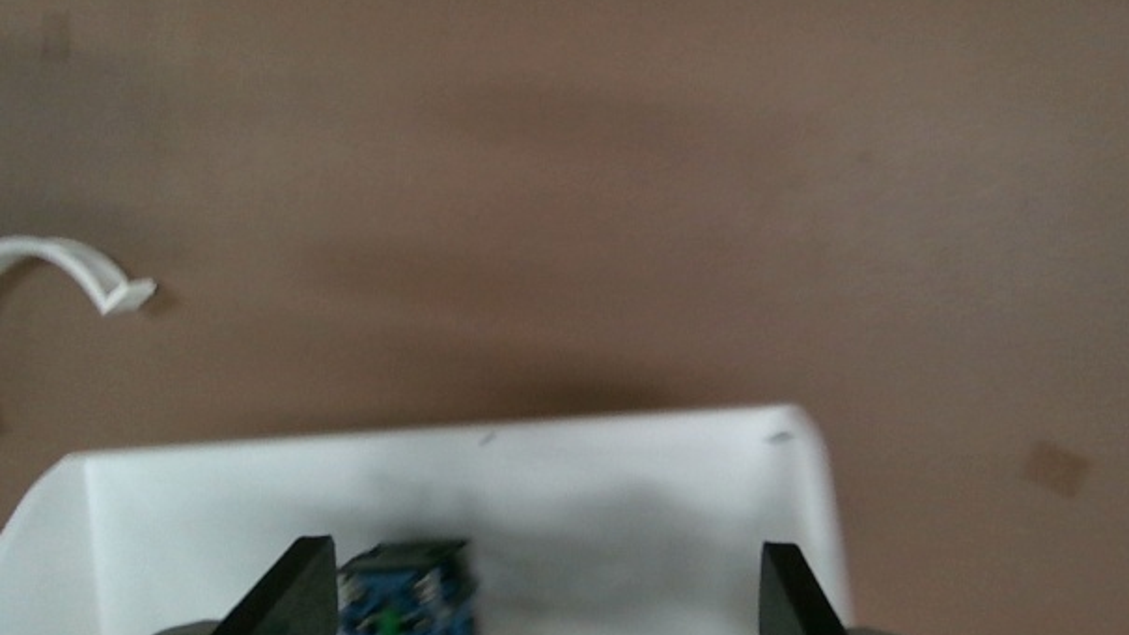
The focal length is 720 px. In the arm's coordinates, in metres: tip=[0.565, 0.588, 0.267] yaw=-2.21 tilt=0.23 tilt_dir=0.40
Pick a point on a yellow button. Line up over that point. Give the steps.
Yellow button: at (409, 615)
Spot straight below the gripper: (604, 483)
Error right in the picture: about -0.059 m
Error up in the picture: about -0.039 m
Picture right, in the arm's axes = (cos(yaw), sin(yaw)) = (cos(-2.21), sin(-2.21)) = (-0.597, -0.803)
Picture up, in the arm's axes = (-sin(yaw), cos(yaw)) = (0.803, -0.597)
Move = error right * picture right + error up * picture up = -0.059 * (-0.597, -0.803) + (-0.039) * (0.803, -0.597) = (0.004, 0.071) m
Target = tip + move = (0.565, 0.588) + (0.004, 0.071) = (0.569, 0.659) m
Distance to move = sqrt(0.004^2 + 0.071^2) = 0.071 m
Already lined up (within 0.02 m)? 0.071 >= 0.02, so no
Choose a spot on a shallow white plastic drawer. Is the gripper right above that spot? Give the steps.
Shallow white plastic drawer: at (637, 531)
Spot straight below the gripper: (604, 483)
Error right in the picture: about 0.010 m
Error up in the picture: about -0.016 m
Picture right, in the arm's axes = (cos(yaw), sin(yaw)) = (cos(-2.21), sin(-2.21)) = (-0.597, -0.803)
Picture up, in the arm's axes = (-sin(yaw), cos(yaw)) = (0.803, -0.597)
Move = error right * picture right + error up * picture up = 0.010 * (-0.597, -0.803) + (-0.016) * (0.803, -0.597) = (-0.019, 0.002) m
Target = tip + move = (0.565, 0.588) + (-0.019, 0.002) = (0.546, 0.590) m
Distance to move = sqrt((-0.019)^2 + 0.002^2) = 0.019 m
Lined up (within 0.02 m)? 0.019 < 0.02, so yes
